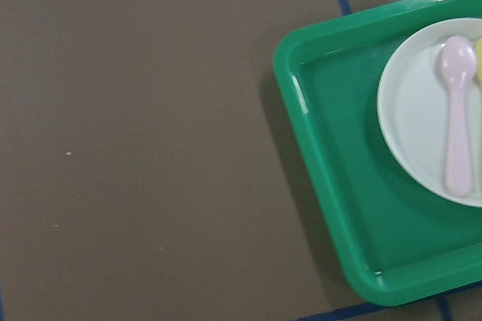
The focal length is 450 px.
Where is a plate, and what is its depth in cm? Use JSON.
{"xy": [411, 89], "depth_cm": 43.8}
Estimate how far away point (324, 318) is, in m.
0.40
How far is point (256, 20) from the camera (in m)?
0.47
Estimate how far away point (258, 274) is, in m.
0.41
